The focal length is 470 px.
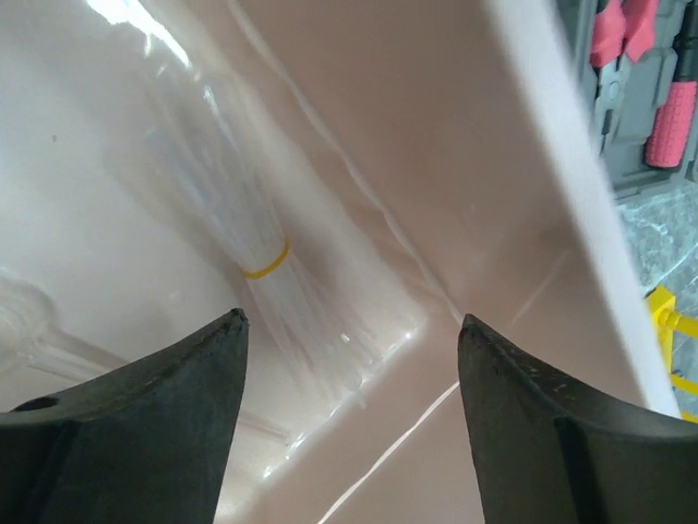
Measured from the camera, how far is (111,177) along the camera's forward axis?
0.594 ft

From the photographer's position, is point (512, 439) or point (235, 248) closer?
point (512, 439)

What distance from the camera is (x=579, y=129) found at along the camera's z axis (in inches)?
3.31

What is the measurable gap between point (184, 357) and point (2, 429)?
50 mm

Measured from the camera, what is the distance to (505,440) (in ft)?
0.310

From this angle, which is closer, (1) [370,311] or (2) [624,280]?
(2) [624,280]

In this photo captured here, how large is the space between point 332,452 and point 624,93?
265 millimetres

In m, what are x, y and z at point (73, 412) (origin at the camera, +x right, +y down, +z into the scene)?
(-0.042, 0.023, 0.073)

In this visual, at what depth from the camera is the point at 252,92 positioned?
188 millimetres

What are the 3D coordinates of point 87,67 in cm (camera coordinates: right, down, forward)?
(-8.9, -6.7, 16.5)

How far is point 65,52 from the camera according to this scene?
16.1 centimetres

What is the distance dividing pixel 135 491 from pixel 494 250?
105 millimetres

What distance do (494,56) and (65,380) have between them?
208 mm

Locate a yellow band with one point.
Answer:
[271, 268]

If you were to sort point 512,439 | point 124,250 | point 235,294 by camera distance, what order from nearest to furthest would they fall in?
1. point 512,439
2. point 124,250
3. point 235,294

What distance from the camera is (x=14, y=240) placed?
176mm

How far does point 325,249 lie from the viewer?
0.231 m

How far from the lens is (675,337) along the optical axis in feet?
1.431
